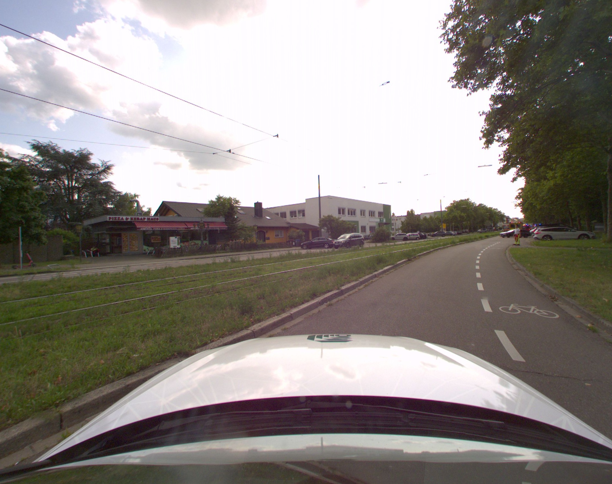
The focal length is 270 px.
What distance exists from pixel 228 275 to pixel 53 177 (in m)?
52.0

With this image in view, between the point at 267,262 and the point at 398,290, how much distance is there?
9.69m

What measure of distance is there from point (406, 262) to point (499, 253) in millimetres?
7450

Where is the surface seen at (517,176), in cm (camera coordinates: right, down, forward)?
(1399, -423, 1652)

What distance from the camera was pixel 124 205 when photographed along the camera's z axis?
168 feet

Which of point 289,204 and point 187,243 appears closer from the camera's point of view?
point 187,243

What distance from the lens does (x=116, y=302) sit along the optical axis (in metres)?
6.77

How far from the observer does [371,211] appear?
66.2 metres

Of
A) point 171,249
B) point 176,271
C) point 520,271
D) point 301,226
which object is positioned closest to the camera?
point 520,271

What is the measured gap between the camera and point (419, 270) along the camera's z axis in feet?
32.9

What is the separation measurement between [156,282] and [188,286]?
7.01ft

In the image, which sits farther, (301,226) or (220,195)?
(301,226)

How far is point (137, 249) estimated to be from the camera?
2952 centimetres

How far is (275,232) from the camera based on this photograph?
46648 mm

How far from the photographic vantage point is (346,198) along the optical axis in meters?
57.3

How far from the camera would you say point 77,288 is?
9501 mm

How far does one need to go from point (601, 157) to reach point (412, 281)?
27829 mm

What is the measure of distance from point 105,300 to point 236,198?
103 feet

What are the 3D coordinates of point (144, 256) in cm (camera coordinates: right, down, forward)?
(-1594, 136, 2798)

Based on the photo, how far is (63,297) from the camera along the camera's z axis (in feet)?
26.7

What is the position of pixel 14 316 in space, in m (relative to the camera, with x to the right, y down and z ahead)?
(-5.94, 1.48, 6.01)

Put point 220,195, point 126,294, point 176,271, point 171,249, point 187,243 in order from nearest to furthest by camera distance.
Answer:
1. point 126,294
2. point 176,271
3. point 171,249
4. point 187,243
5. point 220,195

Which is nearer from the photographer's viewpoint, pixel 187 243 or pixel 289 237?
pixel 187 243
